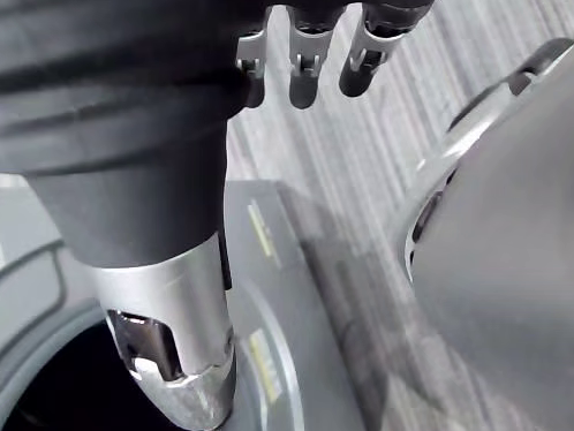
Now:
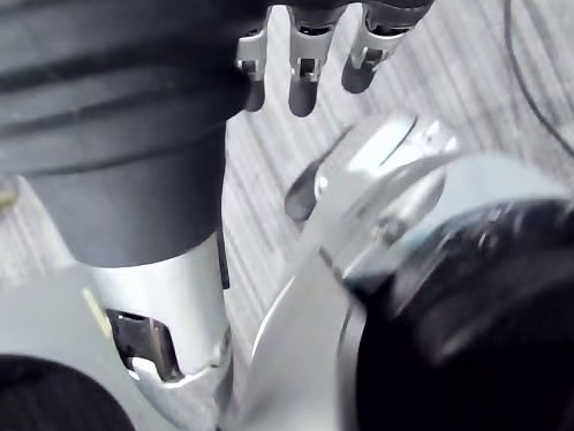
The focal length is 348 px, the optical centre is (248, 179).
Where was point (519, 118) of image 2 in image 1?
out of view
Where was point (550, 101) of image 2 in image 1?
out of view
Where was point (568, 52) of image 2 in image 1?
out of view
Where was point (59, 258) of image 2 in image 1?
hidden
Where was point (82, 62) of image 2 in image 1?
on the gripper
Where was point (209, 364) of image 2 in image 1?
on the gripper
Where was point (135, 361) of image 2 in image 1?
on the gripper
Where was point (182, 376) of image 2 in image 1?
on the gripper
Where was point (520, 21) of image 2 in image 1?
out of view
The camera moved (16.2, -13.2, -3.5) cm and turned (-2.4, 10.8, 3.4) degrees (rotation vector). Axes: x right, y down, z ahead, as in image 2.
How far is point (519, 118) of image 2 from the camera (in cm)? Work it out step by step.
Match in image 1: out of view, so can't triangulate
Estimated depth ≈ 47.3 cm
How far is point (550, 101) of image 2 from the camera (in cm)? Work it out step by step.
Match in image 1: out of view, so can't triangulate
Estimated depth ≈ 45.8 cm
